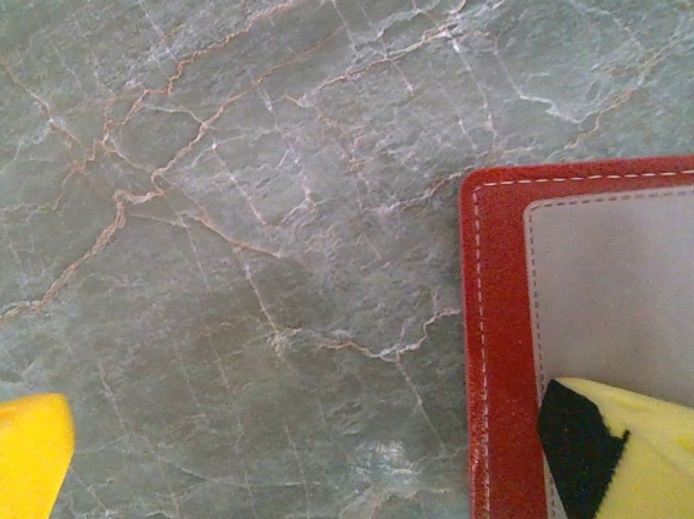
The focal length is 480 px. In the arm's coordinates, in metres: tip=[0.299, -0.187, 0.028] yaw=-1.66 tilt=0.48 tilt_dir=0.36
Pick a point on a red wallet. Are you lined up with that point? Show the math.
Red wallet: pixel (509, 485)
Where the gripper would land: (322, 376)
Error right in the picture ≈ 0.039 m
Error up in the picture ≈ -0.020 m
Picture right, in the arm's axes = (cos(yaw), sin(yaw)) = (cos(-1.66), sin(-1.66)) = (-0.089, -0.996)
Picture up, in the arm's axes = (-sin(yaw), cos(yaw)) = (0.996, -0.089)
Move = error right × picture right + error up × picture up = 0.039 × (-0.089, -0.996) + (-0.020) × (0.996, -0.089) = (-0.023, -0.037) m
Goal = tip + move = (0.299, -0.187) + (-0.023, -0.037) = (0.276, -0.224) m
Length of the move = √((-0.023)² + (-0.037)²) = 0.044 m
Lined up (within 0.02 m)? 0.044 ≥ 0.02, so no
